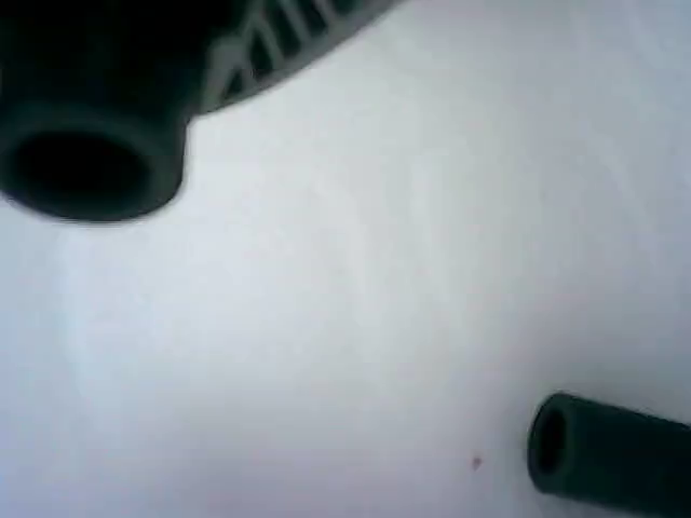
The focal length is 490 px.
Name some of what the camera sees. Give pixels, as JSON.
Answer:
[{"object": "sleeve", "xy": [92, 162]}]

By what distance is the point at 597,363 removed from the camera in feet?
0.75

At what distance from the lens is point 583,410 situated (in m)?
0.22

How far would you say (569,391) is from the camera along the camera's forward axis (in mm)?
235
